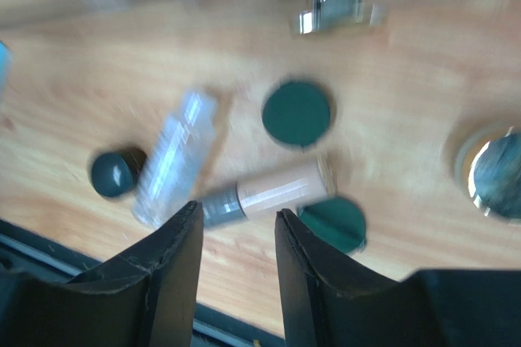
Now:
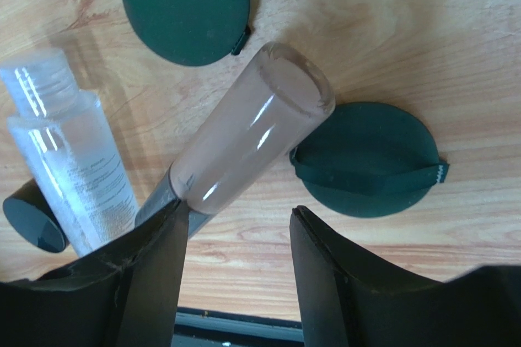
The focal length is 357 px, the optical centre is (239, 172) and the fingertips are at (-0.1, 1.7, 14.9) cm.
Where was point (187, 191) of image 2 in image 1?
[247, 202]
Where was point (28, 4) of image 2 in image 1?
[207, 67]
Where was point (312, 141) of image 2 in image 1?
[314, 208]
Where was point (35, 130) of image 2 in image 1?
[184, 130]
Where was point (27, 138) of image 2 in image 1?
[179, 131]
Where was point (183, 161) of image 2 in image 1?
[250, 183]
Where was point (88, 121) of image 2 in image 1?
[206, 139]
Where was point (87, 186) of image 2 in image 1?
[184, 171]
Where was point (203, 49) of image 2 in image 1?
[289, 138]
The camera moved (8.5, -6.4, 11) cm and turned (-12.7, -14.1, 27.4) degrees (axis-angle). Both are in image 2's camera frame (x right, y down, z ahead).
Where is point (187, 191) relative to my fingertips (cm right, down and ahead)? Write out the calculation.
Same point in image 1: (247, 202)
Lens distortion: small
Without the rotation = (247, 202) rotated by (12.7, 14.1, -27.4) degrees = (329, 96)
Shift in x = 329 - 187 = 142 px
Pixels from centre = 329 - 239 = 90 px
Depth = (focal length * move right - pixels from centre * move ahead) / shift = (357 * 8.5 - 90 * 11) / 142 = (3034.5 - 990) / 142 = 2044.5 / 142 = 14.4 cm
Right of the camera = (x - centre x) * depth / focal length = (187 - 239) * 14.4 / 357 = -2.1 cm
Down from the camera = (y - centre y) * depth / focal length = (191 - 172) * 14.4 / 357 = 0.8 cm
Offset = (right, down, depth) - fingertips = (-2.1, 0.8, 14.4) - (-0.1, 1.7, 14.9) = (-2.0, -0.9, -0.5) cm
Between the fingers? maybe
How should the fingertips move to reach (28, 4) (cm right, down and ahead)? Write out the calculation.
Same point in image 1: (207, 67)
Lens distortion: small
Without the rotation = (207, 67) rotated by (12.7, 14.1, -27.4) degrees = (225, -14)
Shift in x = 225 - 28 = 197 px
Pixels from centre = 225 - 239 = -14 px
Depth = (focal length * move right - pixels from centre * move ahead) / shift = (357 * 8.5 - (-14) * 11) / 197 = (3034.5 - (-154)) / 197 = 3188.5 / 197 = 16.2 cm
Right of the camera ≈ -9.8 cm
Down from the camera ≈ -7.7 cm
Offset = (right, down, depth) - fingertips = (-9.8, -7.7, 16.2) - (-0.1, 1.7, 14.9) = (-9.7, -9.4, 1.3) cm
Between the fingers? no
